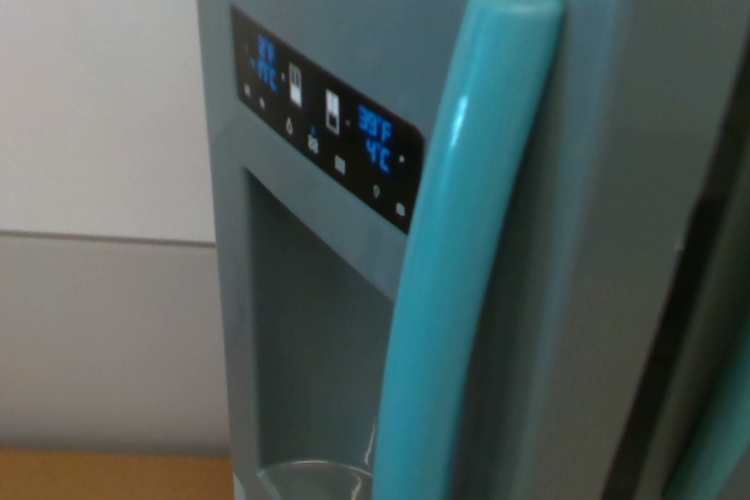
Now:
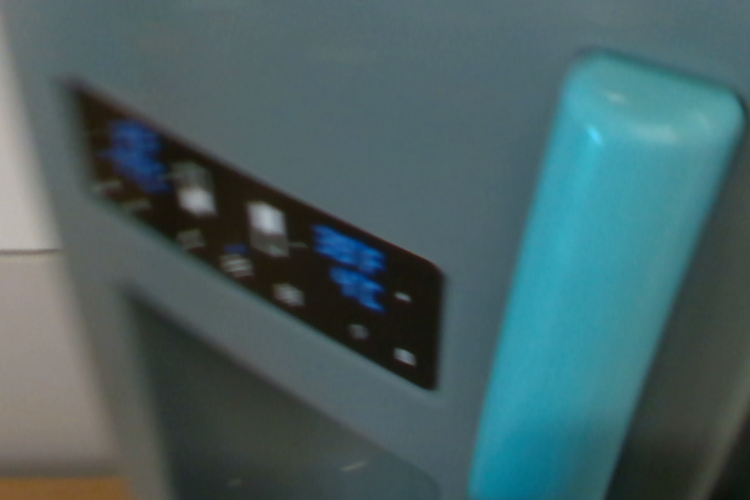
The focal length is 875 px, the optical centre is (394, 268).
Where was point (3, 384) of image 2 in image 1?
[64, 360]
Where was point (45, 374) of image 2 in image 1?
[102, 352]
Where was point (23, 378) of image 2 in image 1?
[82, 355]
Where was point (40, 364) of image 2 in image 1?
[99, 342]
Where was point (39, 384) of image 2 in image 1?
[95, 362]
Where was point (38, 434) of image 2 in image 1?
[87, 411]
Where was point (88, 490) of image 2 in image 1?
[128, 462]
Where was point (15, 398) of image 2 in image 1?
[72, 375]
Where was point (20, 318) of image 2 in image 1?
[88, 298]
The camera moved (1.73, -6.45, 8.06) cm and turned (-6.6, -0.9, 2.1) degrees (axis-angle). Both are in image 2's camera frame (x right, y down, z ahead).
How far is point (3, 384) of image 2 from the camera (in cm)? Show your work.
In image 1: (64, 360)
Lens distortion: small
With the camera's turn undone = (64, 360) rotated by (6.6, 0.9, -2.1) degrees = (83, 270)
Shift in y = 270 − 384 = -114 px
Pixels from centre = 270 − 268 = 2 px
Depth = (focal length × move down − pixels from centre × move ahead) / shift = (875 × (-6.45) − 2 × 8.06) / (-114) = (-5643.75 − 16.12) / (-114) = -5659.87 / (-114) = 49.6 cm
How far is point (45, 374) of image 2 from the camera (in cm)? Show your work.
In image 1: (102, 352)
Lens distortion: small
With the camera's turn undone = (102, 352) rotated by (6.6, 0.9, -2.1) degrees = (120, 261)
Shift in y = 261 − 374 = -113 px
Pixels from centre = 261 − 268 = -7 px
Depth = (focal length × move down − pixels from centre × move ahead) / shift = (875 × (-6.45) − (-7) × 8.06) / (-113) = (-5643.75 − (-56.42)) / (-113) = -5587.33 / (-113) = 49.4 cm
